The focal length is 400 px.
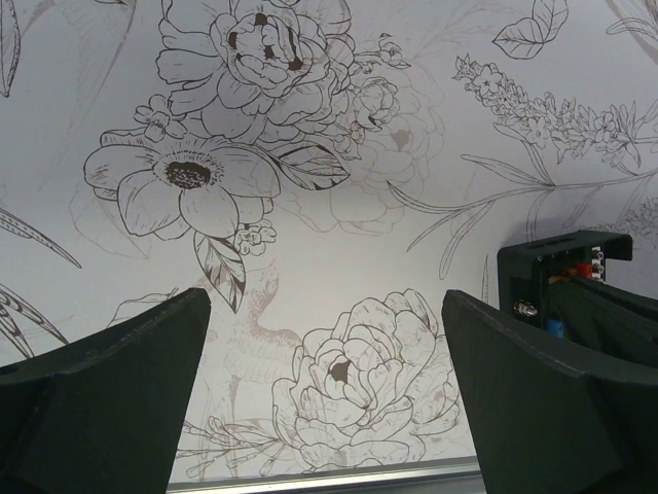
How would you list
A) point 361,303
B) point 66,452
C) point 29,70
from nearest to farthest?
point 66,452 → point 29,70 → point 361,303

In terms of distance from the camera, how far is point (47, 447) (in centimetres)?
6.6

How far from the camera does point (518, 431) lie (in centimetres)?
9.1

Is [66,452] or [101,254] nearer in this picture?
[66,452]

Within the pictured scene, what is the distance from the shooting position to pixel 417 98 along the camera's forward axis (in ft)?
0.824

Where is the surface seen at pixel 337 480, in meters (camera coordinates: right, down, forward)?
(0.006, 0.161, 0.278)

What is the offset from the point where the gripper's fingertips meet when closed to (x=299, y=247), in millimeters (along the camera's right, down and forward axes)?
(-12, -18, 94)

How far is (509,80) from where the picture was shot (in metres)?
0.268

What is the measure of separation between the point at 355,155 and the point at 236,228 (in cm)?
8.3

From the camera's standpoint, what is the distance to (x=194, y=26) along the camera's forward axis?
0.686 ft

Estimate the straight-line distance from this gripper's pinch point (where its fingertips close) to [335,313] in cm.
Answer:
11.1

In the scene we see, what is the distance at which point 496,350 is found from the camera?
10.3 centimetres

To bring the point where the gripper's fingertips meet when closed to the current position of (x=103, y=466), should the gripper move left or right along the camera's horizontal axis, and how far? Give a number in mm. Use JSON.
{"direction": "left", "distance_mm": 40}

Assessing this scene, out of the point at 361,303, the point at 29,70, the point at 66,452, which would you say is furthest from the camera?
the point at 361,303

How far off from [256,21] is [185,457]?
257 millimetres

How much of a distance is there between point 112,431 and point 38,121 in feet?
0.586

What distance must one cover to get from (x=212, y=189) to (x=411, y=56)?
0.146 metres

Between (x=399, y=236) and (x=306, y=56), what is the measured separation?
0.399 feet

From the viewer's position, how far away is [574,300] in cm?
23.9

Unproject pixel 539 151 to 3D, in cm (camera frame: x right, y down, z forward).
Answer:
(14.9, -6.9, 28.4)

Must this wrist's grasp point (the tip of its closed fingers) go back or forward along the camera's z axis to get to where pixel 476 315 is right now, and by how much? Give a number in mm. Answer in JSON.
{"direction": "back", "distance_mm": 33}

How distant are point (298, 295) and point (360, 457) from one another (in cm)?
12.7

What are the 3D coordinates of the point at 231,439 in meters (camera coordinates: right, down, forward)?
(-0.061, 0.120, 0.250)

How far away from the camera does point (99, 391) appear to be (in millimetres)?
80

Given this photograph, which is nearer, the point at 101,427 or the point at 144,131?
the point at 101,427

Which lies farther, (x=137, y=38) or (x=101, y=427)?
(x=137, y=38)

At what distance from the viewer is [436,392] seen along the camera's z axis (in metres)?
0.290
